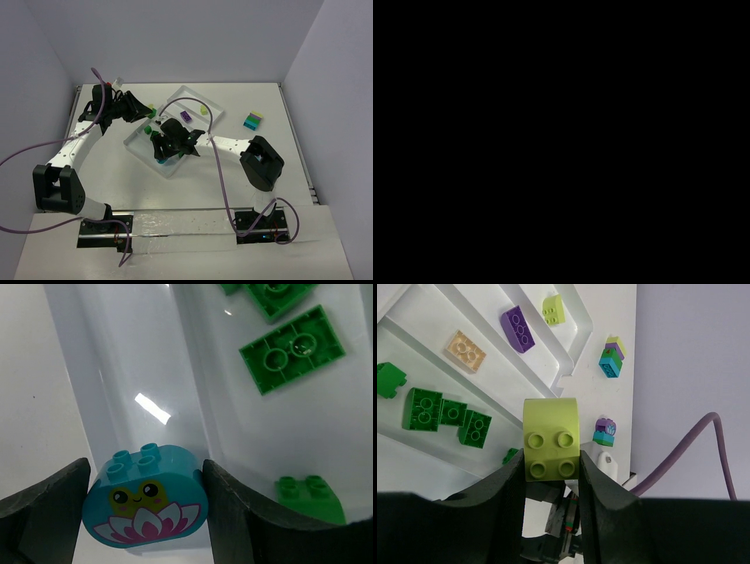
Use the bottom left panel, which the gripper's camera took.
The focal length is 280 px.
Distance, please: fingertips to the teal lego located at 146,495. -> Approximately 2.7 cm.
